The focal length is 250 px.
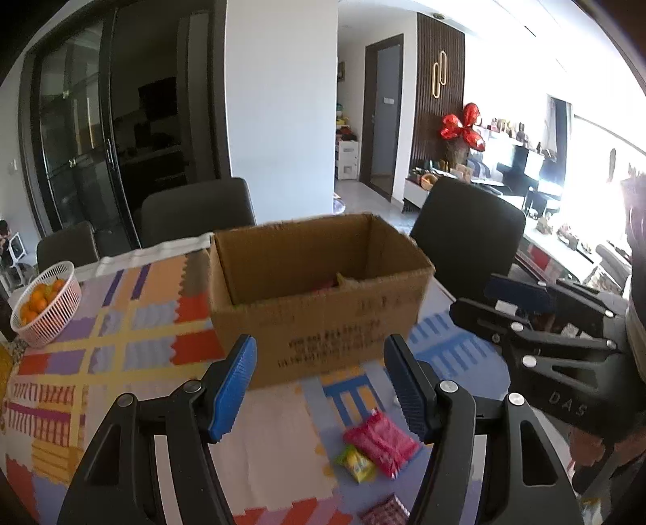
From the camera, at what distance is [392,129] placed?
291.4 centimetres

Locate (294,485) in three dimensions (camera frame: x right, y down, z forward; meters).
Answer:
(-0.027, 0.222, 0.191)

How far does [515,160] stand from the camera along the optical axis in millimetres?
2444

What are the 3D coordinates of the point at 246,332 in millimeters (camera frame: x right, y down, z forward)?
(-66, 53, 214)

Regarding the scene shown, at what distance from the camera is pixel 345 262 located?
0.387 meters

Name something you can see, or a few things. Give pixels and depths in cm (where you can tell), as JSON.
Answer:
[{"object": "red checked packet", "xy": [384, 513]}, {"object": "pink packet", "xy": [382, 444], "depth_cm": 21.4}, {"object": "open cardboard box", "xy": [319, 299], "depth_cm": 21.5}, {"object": "small yellow-green packet", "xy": [355, 463], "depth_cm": 20.2}]

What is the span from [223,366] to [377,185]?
11.672 feet

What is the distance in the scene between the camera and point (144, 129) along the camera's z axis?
227.3cm

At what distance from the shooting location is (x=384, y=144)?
3.092m

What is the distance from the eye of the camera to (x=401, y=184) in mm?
2514

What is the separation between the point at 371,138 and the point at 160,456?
12.380 ft

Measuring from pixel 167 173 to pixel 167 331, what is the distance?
310.7 cm

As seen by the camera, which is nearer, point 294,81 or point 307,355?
point 307,355

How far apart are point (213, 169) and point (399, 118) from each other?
2.050 metres

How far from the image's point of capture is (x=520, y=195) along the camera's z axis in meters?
2.527

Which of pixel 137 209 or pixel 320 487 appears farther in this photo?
pixel 137 209

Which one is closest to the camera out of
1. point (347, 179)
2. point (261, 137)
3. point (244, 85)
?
point (244, 85)

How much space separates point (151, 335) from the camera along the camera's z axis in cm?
34.1
